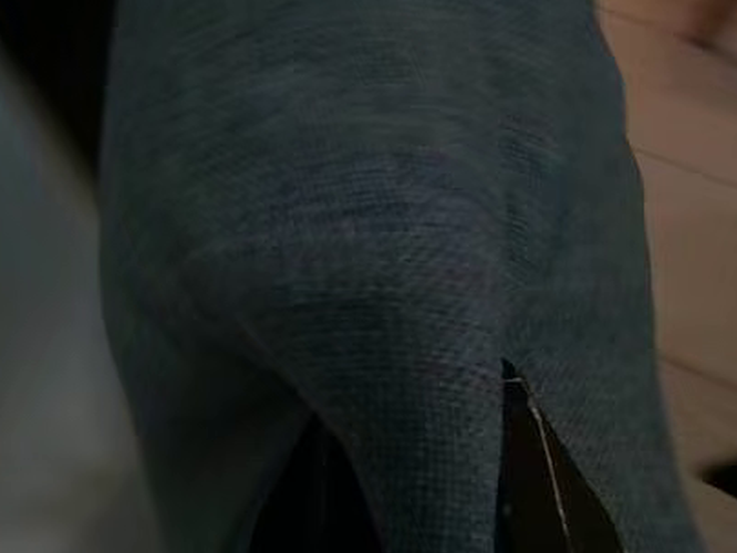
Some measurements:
Looking at this photo, what's the depth of the spot at (374,166)?
82 millimetres

Which of the spot at (201,369) and the spot at (256,325) is at the front, depth-wise?
the spot at (256,325)

Tell me: the spot at (300,322) or the spot at (223,130), which is nearer the camera?
the spot at (300,322)

What's the depth to the spot at (307,137)?
88 millimetres

How far is the spot at (261,165) from me, looking through this camera?
88 millimetres

